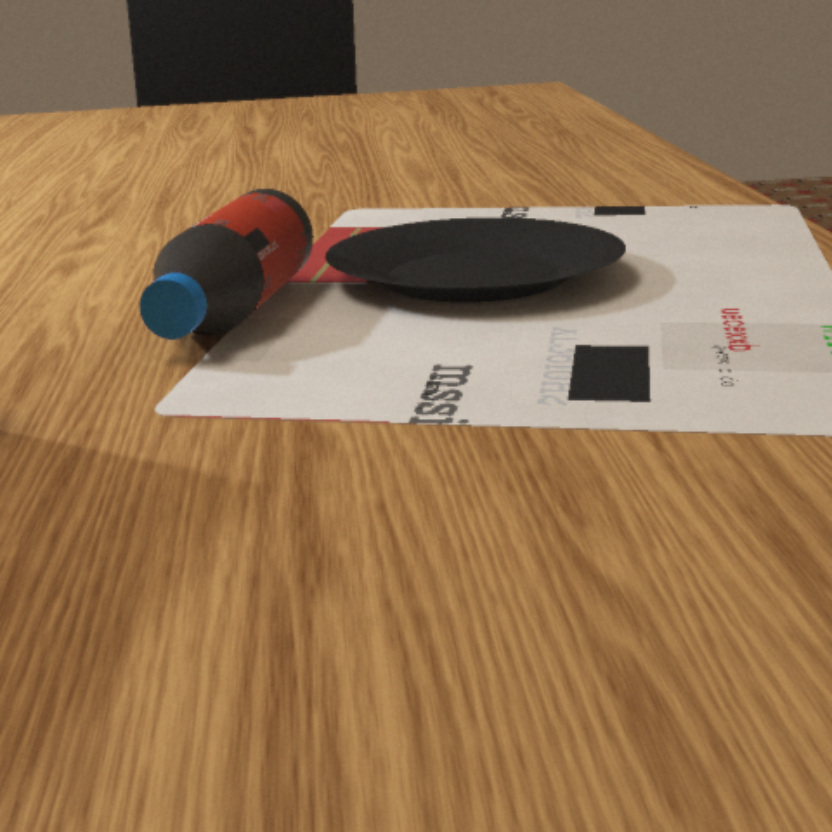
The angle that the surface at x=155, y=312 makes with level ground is 90 degrees.
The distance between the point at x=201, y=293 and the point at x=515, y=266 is 22 cm.
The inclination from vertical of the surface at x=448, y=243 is 67 degrees.
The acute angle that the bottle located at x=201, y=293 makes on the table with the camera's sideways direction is 79 degrees.
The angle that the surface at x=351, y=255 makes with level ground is 20 degrees.
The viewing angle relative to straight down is 69 degrees.
